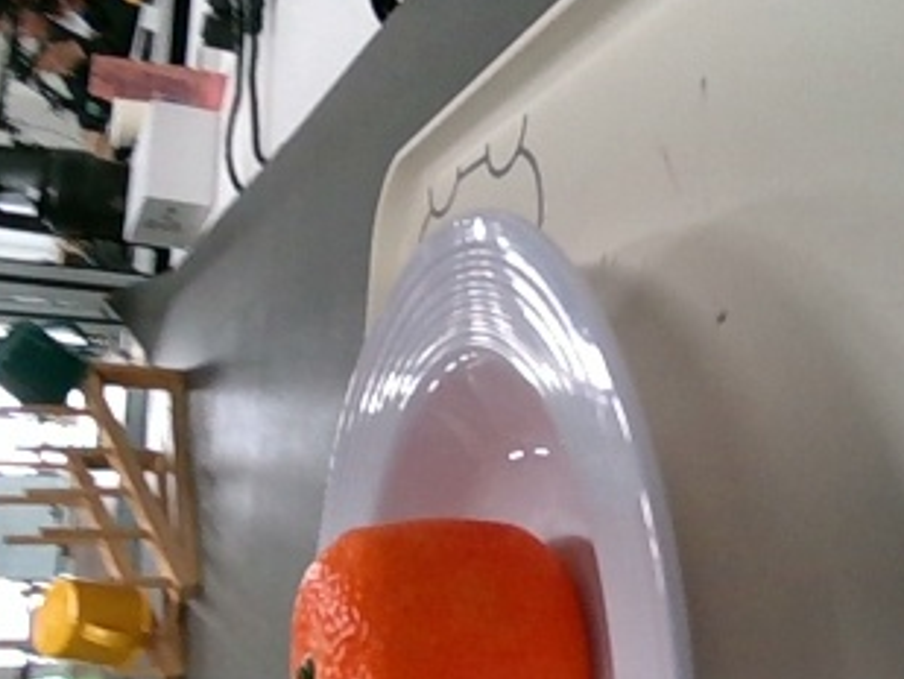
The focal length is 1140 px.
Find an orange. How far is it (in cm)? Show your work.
Pixel: (446, 674)
Edges: (294, 673), (595, 673)
Apparent size = 595 − 294 = 301 px
Real size ≈ 6.2 cm
Depth = focal length × real size / apparent size = 1140 × 6.2 / 301 = 23.5 cm
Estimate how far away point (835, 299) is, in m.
0.184
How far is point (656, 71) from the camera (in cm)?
24.5
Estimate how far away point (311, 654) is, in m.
0.232
